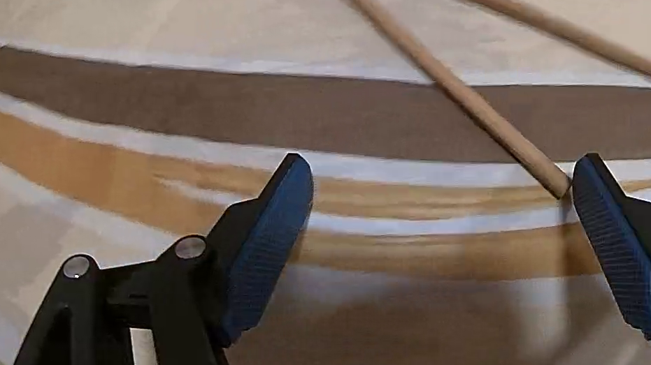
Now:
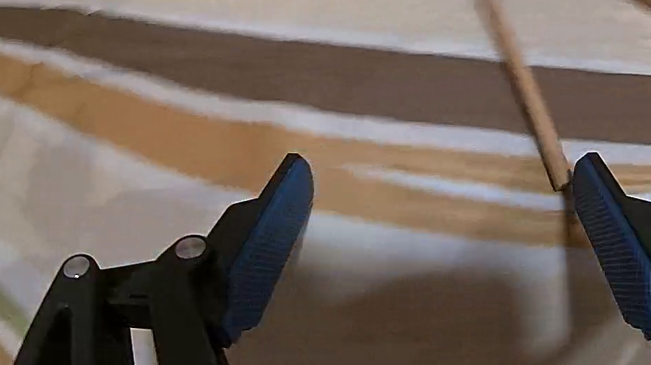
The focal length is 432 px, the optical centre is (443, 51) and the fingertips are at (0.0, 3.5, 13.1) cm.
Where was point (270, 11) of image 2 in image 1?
[129, 38]
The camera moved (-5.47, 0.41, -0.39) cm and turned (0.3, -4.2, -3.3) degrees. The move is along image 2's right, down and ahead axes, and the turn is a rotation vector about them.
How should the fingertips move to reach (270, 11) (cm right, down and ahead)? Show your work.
Match in image 1: (129, 38)
Lens distortion: too large to triangulate
Depth ≈ 16.5 cm
Right of the camera ≈ -7.0 cm
Down from the camera ≈ -1.6 cm
From the fingertips = (right, down, depth) − fingertips = (-7.0, -1.6, 16.5) − (0.0, 3.5, 13.1) = (-7.0, -5.1, 3.4) cm
Between the fingers? no
